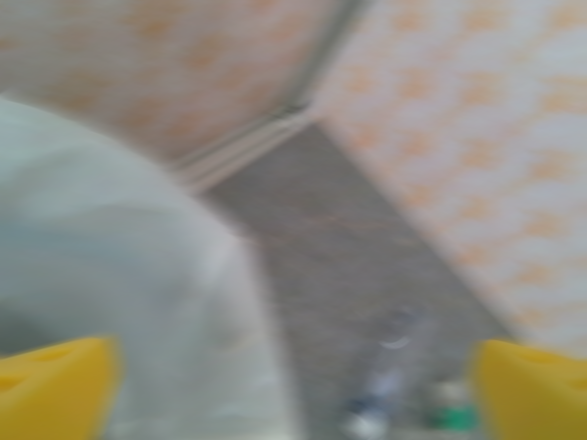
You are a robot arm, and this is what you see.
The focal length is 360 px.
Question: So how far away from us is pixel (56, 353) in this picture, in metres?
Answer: 0.081m

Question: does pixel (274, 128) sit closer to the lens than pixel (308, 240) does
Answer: Nope

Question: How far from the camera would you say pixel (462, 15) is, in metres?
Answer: 0.459m

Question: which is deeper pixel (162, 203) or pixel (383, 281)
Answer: Pixel (383, 281)

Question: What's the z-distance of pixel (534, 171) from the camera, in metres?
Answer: 0.500m

